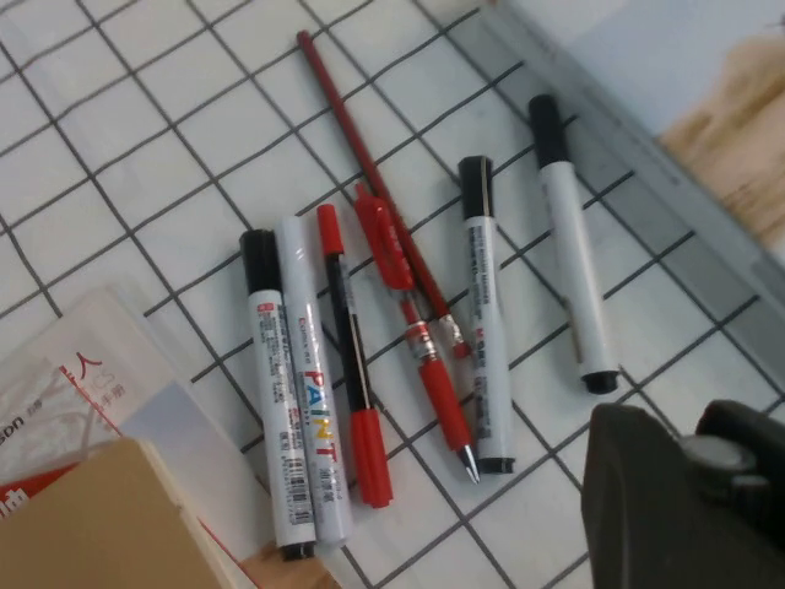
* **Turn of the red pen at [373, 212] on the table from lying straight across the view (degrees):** 70
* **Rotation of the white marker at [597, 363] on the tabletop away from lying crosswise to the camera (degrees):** 84
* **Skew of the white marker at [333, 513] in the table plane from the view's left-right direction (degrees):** 80
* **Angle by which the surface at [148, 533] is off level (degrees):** 1
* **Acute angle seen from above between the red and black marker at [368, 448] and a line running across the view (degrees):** 79
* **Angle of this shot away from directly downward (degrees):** 19
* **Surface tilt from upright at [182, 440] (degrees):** 86
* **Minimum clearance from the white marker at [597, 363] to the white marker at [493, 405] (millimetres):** 22
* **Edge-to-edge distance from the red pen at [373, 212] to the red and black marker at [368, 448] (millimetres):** 9
